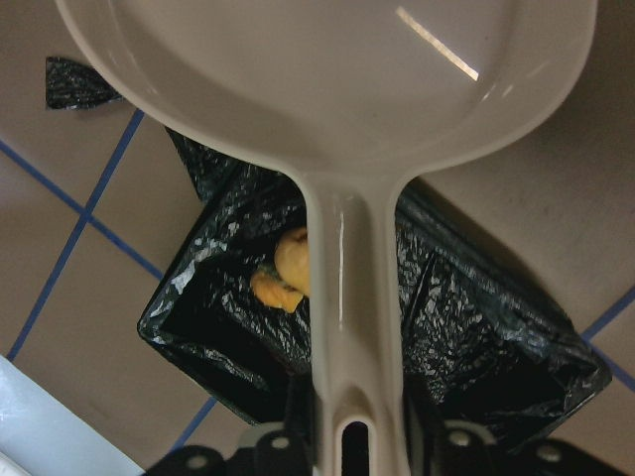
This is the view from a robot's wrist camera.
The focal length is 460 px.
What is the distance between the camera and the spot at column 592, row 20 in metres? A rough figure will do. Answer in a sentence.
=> The distance between the camera and the spot at column 592, row 20 comes out to 0.17 meters.
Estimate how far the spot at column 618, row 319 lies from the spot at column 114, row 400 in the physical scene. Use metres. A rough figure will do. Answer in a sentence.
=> The spot at column 618, row 319 lies at a distance from the spot at column 114, row 400 of about 0.58 meters.
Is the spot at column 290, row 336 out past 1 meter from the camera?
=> no
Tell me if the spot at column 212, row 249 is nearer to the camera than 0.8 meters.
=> yes
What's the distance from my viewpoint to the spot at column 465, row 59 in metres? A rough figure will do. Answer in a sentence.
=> The spot at column 465, row 59 sits 0.21 meters from the camera.
